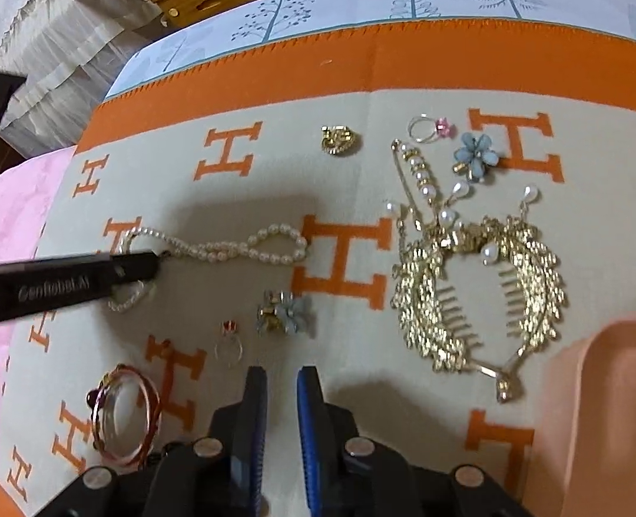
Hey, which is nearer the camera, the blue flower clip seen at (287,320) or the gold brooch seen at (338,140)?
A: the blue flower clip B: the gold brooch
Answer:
A
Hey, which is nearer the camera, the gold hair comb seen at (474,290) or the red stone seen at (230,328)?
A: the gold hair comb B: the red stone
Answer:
A
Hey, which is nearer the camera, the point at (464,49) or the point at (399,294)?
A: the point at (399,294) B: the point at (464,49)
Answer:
A
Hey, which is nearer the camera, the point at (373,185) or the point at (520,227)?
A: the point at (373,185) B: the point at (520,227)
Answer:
B
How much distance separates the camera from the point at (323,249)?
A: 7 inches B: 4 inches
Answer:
A
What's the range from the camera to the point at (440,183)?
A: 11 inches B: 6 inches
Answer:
B
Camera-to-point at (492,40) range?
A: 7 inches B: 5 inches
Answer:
A
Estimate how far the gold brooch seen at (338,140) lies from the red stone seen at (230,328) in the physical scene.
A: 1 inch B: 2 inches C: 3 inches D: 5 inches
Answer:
D
